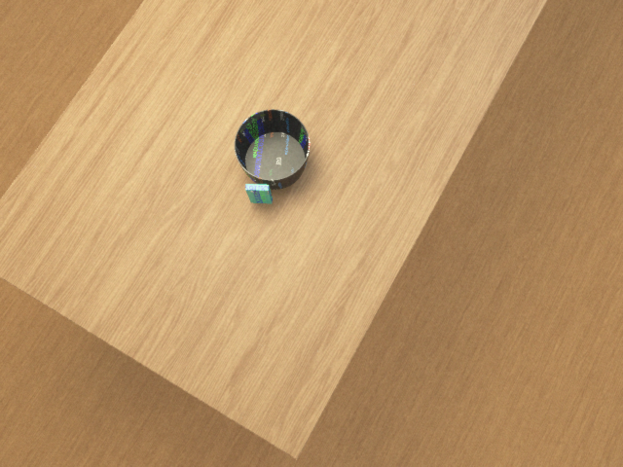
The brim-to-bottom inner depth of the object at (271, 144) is 80 mm.
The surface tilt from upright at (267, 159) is 90°.
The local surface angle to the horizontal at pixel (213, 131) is 0°.
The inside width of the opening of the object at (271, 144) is 130 mm.
